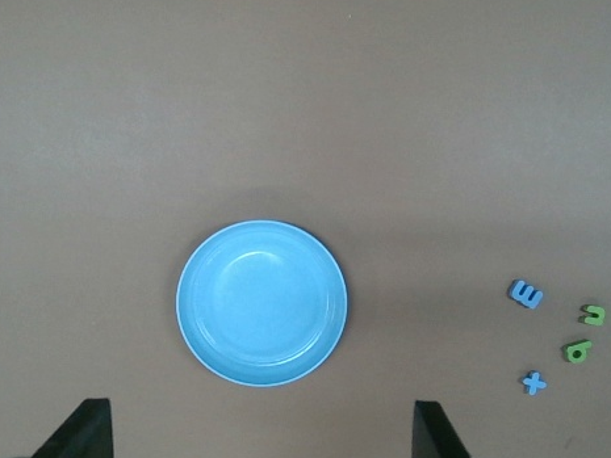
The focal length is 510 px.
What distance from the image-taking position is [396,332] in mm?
631

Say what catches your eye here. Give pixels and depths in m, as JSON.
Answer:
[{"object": "blue plate", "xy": [262, 303], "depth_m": 0.615}]

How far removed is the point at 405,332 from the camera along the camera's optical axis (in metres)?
0.631

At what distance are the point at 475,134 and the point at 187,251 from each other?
14.64 inches

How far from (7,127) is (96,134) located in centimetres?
10.4

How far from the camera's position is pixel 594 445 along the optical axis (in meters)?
0.657

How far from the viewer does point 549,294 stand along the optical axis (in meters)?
0.637

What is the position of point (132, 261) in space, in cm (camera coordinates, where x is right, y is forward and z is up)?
(-20.8, 60.6, -4.0)

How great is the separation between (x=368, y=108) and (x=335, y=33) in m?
0.094

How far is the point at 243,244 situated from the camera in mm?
604

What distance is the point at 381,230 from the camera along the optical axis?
0.619 meters

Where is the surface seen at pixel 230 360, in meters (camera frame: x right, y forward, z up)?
(-0.091, 0.613, -0.159)

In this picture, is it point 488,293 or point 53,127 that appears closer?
point 53,127

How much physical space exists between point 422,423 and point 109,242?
53.7 cm

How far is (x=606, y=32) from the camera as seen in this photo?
61.3cm

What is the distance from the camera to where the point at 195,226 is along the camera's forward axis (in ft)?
1.991

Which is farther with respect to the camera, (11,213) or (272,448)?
(272,448)
